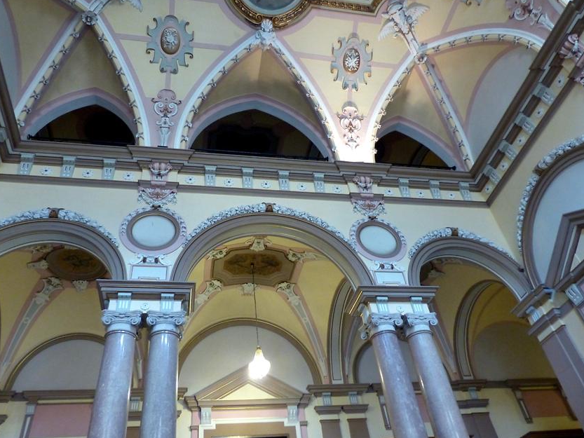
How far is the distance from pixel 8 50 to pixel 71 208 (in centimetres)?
264

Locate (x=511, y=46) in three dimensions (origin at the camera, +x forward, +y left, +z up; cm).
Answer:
(792, -356, 280)

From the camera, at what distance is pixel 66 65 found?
310 inches

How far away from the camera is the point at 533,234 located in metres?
7.23

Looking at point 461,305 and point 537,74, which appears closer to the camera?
point 537,74

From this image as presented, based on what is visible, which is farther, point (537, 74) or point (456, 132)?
point (456, 132)

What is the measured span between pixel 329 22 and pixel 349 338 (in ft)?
19.8

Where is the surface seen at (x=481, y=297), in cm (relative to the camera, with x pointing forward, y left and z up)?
(970, -375, -156)

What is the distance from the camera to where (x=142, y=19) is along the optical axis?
26.1 feet

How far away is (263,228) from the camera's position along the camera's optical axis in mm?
7191

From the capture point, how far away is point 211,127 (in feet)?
34.7

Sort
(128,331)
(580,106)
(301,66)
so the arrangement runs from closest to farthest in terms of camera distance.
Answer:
(128,331) → (580,106) → (301,66)

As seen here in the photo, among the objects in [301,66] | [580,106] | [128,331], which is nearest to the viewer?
[128,331]

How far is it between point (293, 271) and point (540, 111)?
4.95 meters

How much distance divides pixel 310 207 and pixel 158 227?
2.30 metres

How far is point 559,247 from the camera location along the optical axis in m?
6.65

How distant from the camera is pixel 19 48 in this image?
23.9 ft

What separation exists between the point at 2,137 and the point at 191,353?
5167 millimetres

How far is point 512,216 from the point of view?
7673 millimetres

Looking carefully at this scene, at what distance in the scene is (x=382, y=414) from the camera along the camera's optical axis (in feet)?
30.0

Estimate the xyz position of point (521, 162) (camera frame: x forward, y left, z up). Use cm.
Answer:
(762, -358, 87)

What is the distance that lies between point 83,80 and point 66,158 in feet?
6.15

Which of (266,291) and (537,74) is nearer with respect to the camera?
(537,74)
